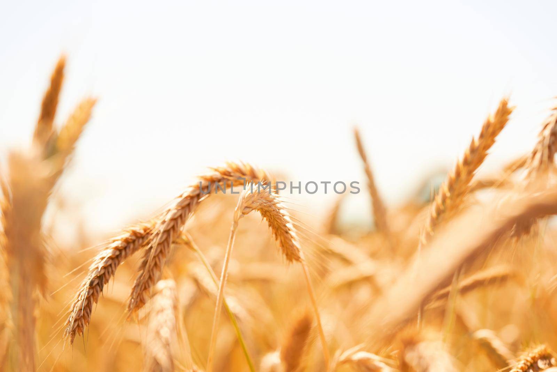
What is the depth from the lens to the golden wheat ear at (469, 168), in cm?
71.1
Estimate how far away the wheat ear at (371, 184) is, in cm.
82.6
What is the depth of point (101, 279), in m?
0.66
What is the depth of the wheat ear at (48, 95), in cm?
73.2
